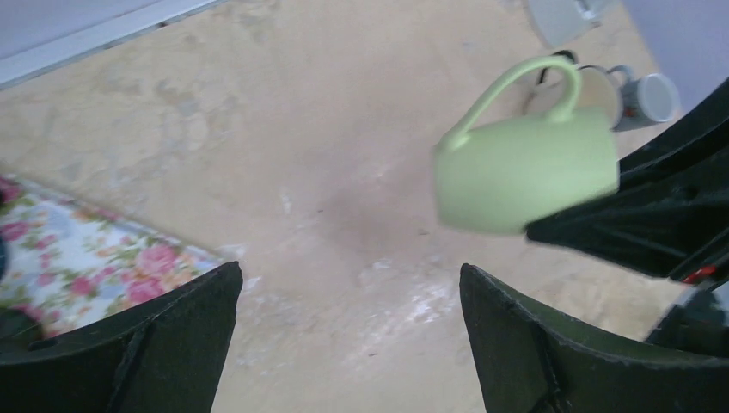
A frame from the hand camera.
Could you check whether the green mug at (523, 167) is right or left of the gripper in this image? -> right
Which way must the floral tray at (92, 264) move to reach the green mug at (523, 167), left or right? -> right
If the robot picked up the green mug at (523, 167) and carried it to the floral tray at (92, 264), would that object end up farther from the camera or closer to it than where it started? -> farther
